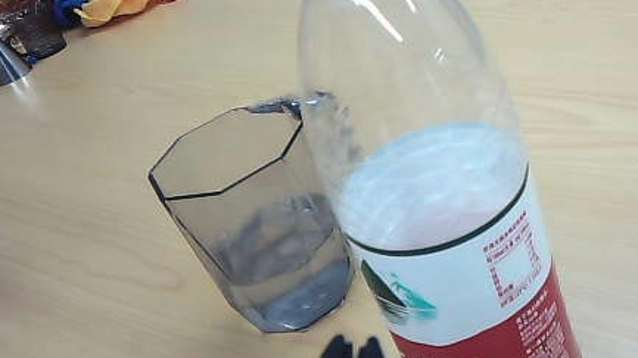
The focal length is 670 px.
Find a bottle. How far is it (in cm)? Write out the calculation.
Location: (407, 108)
Opposite edges: (331, 204), (519, 138)
Size in the image = √((519 - 331)² + (204 - 138)²) = 199 px
True size ≈ 5.9 cm
Depth = focal length · true size / size in the image = 670 · 5.9 / 199 = 19.9 cm
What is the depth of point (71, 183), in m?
0.584
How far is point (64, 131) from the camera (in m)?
0.690
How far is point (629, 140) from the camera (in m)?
0.412
